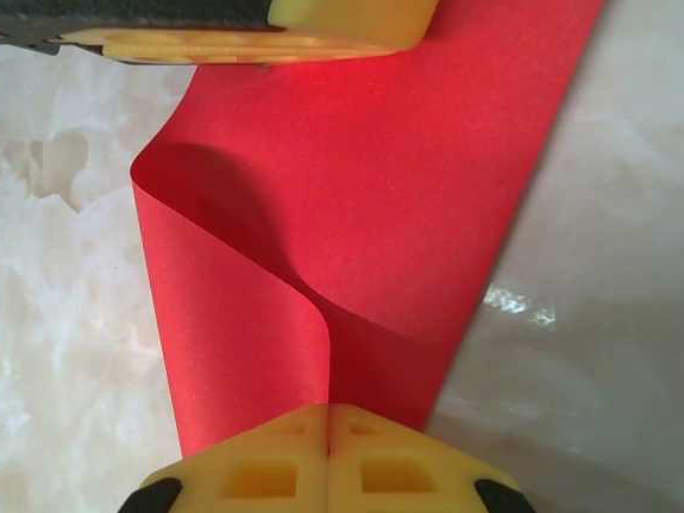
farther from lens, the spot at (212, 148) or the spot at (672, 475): spot at (212, 148)
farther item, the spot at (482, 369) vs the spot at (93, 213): spot at (93, 213)
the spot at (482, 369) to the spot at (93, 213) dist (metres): 0.127
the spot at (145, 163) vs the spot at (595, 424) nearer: spot at (595, 424)
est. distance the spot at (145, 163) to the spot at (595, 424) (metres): 0.120
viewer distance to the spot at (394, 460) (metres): 0.070
